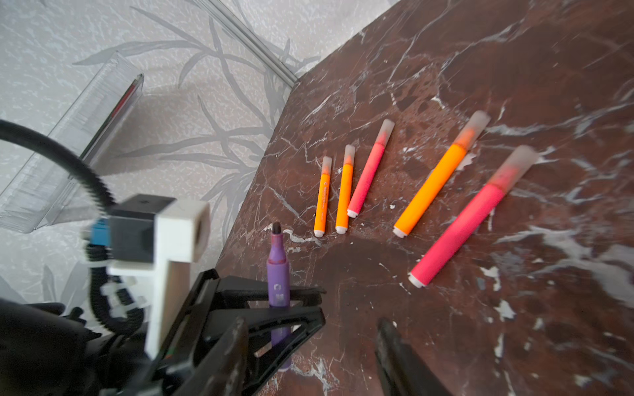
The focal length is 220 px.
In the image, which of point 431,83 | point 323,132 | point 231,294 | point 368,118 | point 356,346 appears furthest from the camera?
point 323,132

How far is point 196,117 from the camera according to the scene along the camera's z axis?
2.070ft

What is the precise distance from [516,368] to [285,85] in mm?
833

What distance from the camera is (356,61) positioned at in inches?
18.59

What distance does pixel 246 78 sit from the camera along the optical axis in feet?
2.328

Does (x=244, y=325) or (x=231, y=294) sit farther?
(x=231, y=294)

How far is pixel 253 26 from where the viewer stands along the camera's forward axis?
26.18 inches

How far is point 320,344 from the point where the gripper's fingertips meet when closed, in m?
0.189

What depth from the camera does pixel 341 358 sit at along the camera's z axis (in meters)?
0.226

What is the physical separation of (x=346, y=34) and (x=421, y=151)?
46.6 cm

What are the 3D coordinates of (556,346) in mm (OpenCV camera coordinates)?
(146, 81, 131)

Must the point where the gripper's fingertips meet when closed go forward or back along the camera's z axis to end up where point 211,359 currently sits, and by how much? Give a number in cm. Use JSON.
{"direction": "back", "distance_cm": 2.5}

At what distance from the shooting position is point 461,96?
247 millimetres

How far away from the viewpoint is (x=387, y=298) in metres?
0.218

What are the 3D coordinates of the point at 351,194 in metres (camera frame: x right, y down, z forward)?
(0.060, -0.007, 0.314)

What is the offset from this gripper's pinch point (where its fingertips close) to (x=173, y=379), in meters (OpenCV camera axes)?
(-0.074, 0.043, 0.029)

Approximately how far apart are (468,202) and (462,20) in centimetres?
24.9

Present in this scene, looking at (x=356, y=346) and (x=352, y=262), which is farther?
(x=352, y=262)

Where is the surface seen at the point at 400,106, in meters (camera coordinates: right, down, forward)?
(0.129, -0.123, 0.314)

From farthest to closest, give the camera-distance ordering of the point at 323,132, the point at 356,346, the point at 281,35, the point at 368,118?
the point at 281,35
the point at 323,132
the point at 368,118
the point at 356,346

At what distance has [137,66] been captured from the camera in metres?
0.552

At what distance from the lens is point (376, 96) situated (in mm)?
366

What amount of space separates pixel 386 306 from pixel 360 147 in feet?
0.705

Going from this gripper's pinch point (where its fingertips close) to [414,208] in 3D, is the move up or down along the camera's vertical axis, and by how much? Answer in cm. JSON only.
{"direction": "up", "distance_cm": 4.2}

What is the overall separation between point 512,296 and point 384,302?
0.098 metres

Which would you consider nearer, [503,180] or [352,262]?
[503,180]

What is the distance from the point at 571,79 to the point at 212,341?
32.2cm
